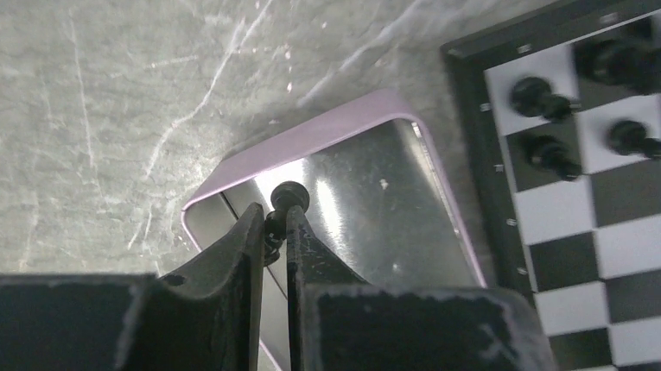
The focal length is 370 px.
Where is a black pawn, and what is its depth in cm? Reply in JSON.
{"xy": [629, 141], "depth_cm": 16.3}
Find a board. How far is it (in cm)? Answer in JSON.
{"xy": [573, 229], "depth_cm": 18.6}
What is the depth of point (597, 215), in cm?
18.2
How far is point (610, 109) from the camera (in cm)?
16.2
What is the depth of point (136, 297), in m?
0.033
